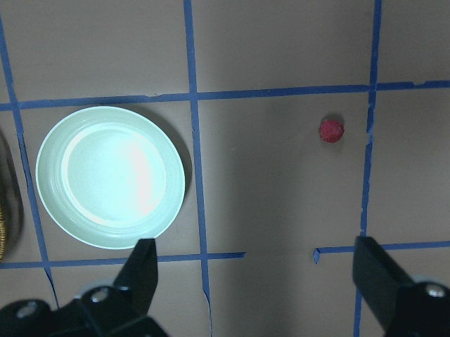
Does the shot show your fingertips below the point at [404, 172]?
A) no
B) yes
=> B
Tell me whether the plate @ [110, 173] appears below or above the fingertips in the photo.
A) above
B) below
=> A
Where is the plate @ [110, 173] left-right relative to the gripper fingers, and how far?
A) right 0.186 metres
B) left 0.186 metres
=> B
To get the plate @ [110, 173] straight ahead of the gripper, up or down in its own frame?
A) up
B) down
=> B
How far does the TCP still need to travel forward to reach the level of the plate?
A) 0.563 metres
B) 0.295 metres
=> B
